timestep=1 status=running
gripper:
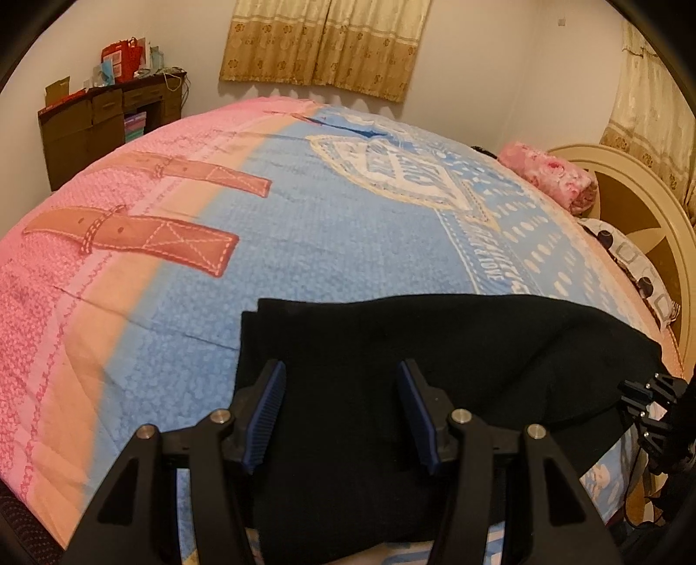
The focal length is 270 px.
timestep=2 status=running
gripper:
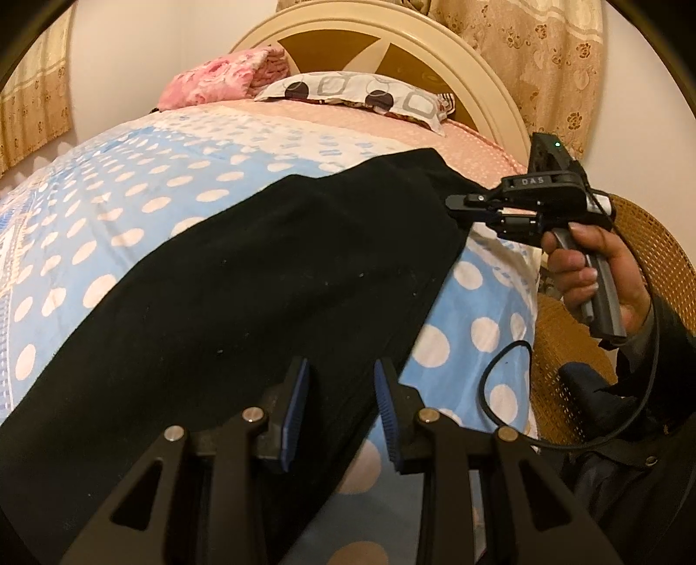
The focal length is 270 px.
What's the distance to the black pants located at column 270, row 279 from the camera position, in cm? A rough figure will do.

14

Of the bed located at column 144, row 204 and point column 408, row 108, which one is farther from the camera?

point column 408, row 108

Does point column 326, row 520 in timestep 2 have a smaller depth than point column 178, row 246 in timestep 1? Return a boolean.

true

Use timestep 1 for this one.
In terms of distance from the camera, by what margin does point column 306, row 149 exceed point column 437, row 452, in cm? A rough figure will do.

30

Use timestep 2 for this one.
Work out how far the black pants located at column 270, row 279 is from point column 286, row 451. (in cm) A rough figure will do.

9

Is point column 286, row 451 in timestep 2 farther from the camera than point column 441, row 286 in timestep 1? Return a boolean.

false

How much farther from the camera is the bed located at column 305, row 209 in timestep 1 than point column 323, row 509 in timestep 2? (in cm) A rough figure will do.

15

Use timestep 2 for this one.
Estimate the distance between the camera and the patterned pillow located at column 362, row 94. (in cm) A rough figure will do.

61

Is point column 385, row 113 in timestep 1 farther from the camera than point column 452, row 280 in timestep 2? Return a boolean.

true

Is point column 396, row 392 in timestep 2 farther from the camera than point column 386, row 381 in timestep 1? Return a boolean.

false

